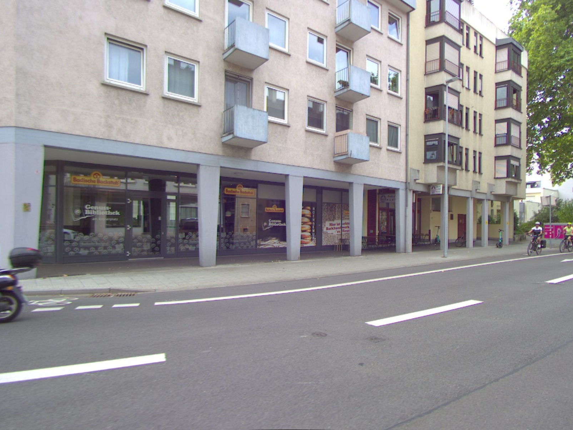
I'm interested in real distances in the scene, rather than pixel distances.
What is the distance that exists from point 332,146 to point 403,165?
17.8 feet

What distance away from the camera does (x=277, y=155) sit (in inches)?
552

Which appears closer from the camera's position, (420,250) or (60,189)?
(60,189)

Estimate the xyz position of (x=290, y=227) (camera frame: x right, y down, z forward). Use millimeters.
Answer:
(154, 500, 14404)

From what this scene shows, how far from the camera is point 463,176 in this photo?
23.2m

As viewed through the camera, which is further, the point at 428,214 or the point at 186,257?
the point at 428,214

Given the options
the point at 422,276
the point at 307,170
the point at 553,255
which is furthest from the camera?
the point at 553,255

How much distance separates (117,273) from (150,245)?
6672 millimetres

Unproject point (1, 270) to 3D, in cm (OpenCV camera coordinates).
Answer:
(-445, 84, 562)

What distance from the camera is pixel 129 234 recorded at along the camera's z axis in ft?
44.2

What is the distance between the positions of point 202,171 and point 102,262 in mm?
4576

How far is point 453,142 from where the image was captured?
20.7 meters

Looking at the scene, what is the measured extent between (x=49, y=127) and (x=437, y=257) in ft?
49.9

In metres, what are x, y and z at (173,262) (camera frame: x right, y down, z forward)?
(-3.93, 1.58, 12.40)

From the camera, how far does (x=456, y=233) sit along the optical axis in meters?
28.2

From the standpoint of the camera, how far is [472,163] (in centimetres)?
2430

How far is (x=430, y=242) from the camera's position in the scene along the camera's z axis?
80.7 feet

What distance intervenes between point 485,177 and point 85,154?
24965 millimetres

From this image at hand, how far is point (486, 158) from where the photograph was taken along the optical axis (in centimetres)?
2530

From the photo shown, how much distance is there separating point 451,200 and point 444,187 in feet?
21.7

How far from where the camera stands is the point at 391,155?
18.5 m

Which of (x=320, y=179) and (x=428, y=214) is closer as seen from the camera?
(x=320, y=179)

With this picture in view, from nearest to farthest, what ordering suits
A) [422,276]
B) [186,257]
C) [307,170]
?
[422,276] < [186,257] < [307,170]
